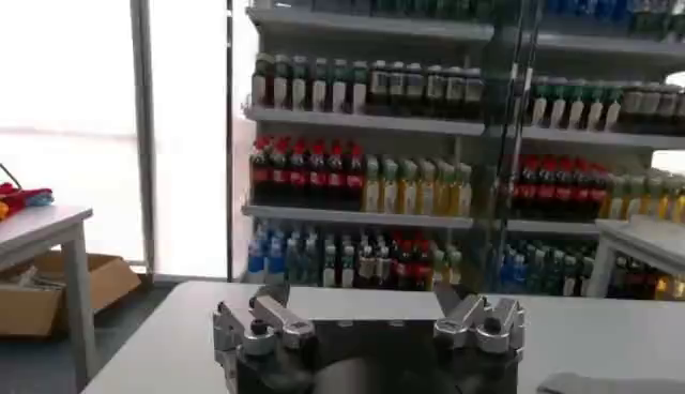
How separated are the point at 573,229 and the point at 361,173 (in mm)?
850

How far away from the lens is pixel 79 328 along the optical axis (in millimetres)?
970

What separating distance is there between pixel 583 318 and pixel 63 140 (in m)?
2.372

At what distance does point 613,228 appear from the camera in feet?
3.777

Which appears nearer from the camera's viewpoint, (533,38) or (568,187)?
(533,38)

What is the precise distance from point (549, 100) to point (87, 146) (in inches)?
88.45

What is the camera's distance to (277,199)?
135.2cm

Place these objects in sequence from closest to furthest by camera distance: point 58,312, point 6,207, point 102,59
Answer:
point 6,207 < point 58,312 < point 102,59

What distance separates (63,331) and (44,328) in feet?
0.307

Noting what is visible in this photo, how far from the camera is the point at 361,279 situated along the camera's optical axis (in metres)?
1.412

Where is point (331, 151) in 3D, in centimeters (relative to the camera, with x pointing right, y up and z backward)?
(-4.8, 19.5, -138.3)

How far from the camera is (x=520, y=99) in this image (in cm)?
115.0

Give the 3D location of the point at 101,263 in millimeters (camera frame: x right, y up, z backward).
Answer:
(-1320, -339, -1908)

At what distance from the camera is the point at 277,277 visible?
1382 mm

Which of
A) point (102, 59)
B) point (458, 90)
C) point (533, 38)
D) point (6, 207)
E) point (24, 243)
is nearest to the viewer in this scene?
point (24, 243)

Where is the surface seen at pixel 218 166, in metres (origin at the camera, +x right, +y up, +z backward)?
(-0.680, 0.191, -1.924)

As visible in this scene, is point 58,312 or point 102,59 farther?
point 102,59

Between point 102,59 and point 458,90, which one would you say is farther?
point 102,59

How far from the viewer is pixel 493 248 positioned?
1.284 meters

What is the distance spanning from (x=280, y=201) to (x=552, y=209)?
1081 mm

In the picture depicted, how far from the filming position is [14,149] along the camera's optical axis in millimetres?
1892

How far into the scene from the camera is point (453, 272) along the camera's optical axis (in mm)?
1421

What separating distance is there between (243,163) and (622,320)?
124.0 cm
